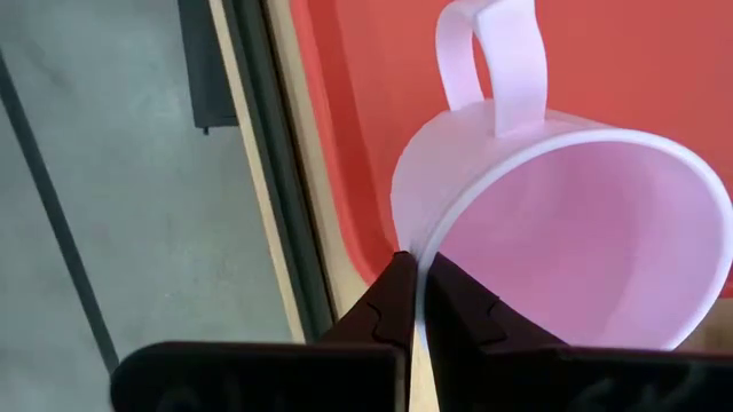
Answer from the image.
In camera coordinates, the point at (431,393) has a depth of 25.3cm.
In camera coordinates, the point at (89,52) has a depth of 111.7cm.
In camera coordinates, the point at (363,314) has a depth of 7.1cm.
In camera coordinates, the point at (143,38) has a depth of 108.7cm.
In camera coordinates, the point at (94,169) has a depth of 119.0cm.
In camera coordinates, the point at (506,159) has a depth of 8.5cm.
